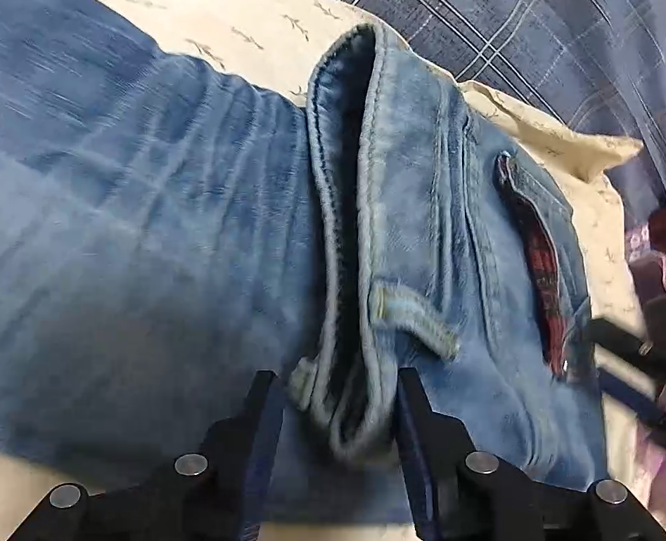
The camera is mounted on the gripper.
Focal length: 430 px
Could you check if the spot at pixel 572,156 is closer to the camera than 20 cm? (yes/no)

No.

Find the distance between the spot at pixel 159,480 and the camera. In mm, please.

Roughly 71 mm from the viewpoint.

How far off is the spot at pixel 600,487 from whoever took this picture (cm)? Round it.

About 6 cm.

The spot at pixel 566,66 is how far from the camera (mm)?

About 427 mm from the camera.

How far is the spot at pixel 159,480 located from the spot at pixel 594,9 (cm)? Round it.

Just about 56 cm.

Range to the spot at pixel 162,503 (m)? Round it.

That's 0.07 m.

